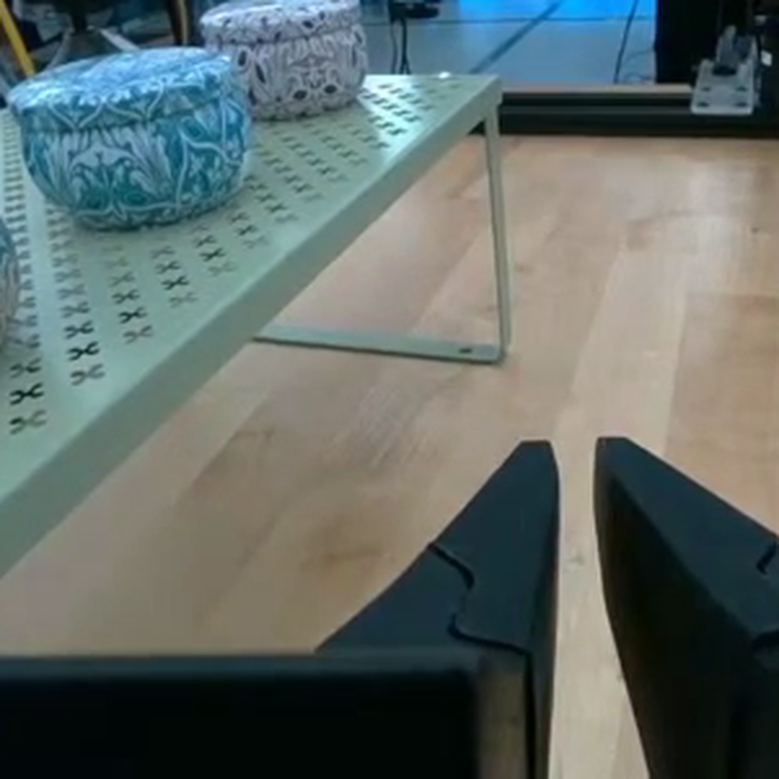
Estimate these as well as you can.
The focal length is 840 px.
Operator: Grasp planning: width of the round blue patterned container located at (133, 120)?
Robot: 6.0 centimeters.
